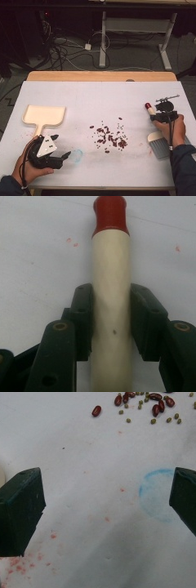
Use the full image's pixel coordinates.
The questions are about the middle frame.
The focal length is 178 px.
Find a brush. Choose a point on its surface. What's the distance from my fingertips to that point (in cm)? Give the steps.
Where the fingertips would meet: at (110, 304), depth ≈ 11.2 cm
Brush: at (111, 297), depth ≈ 8.7 cm
Forward = object depth - fingertip depth = 8.7 - 11.2 = -2.5 cm
Right of the fingertips ≈ -0.1 cm
Down from the fingertips ≈ -0.5 cm
Straight-line distance = sqrt(forward^2 + right^2 + down^2) = sqrt((-2.5)^2 + (-0.1)^2 + (-0.5)^2) = 2.6 cm
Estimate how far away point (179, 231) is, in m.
0.13
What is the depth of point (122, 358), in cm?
8.0
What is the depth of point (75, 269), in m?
0.12
